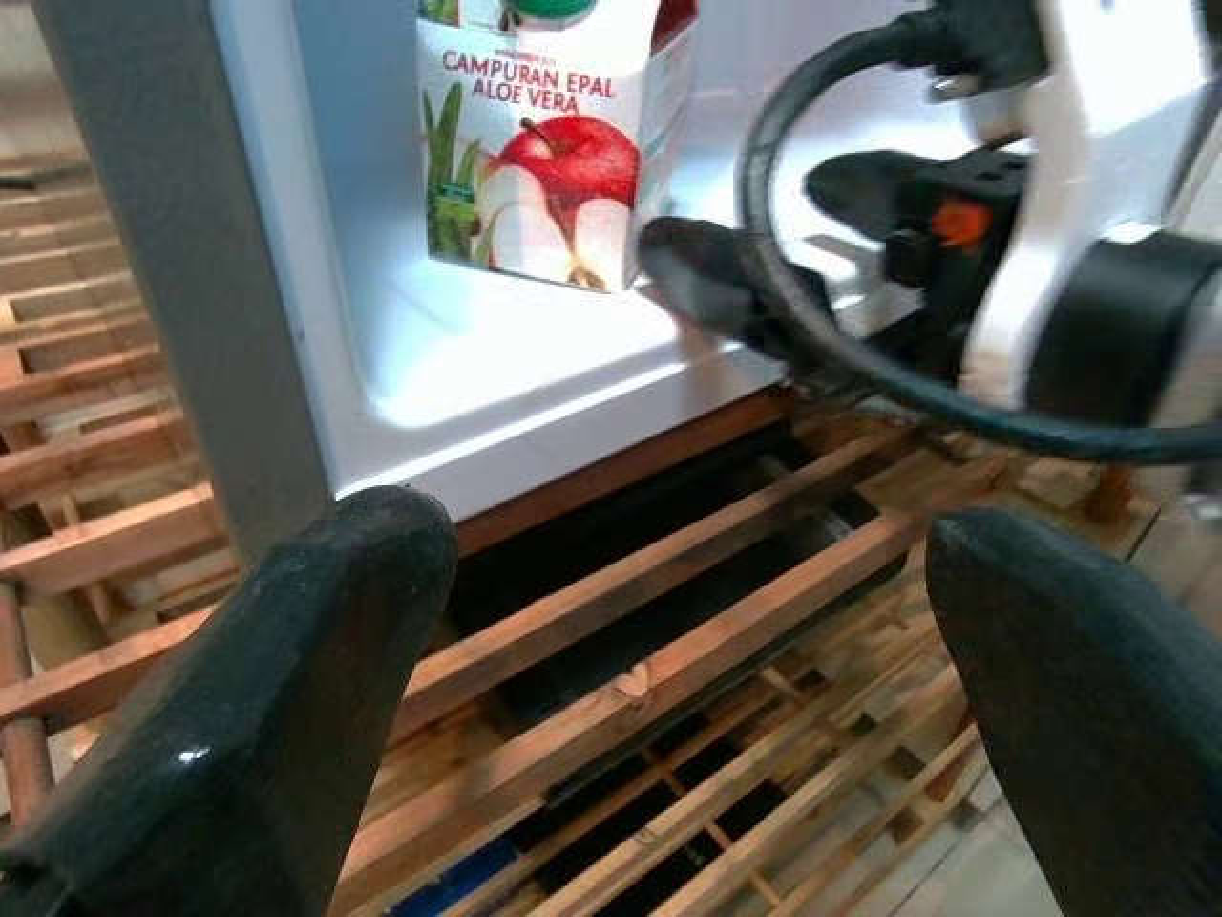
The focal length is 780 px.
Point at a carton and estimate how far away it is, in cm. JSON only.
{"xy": [548, 96], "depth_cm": 21.6}
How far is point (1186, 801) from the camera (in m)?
0.06
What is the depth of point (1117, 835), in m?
0.07
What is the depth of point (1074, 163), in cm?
14.3
